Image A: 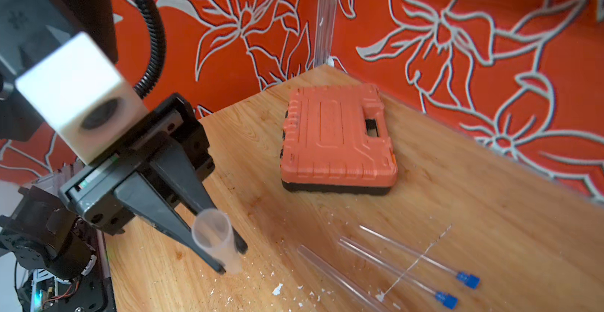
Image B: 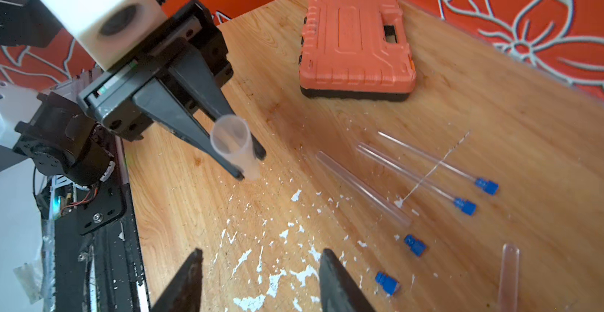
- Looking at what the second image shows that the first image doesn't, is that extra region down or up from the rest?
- Down.
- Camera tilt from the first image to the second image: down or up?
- Down.
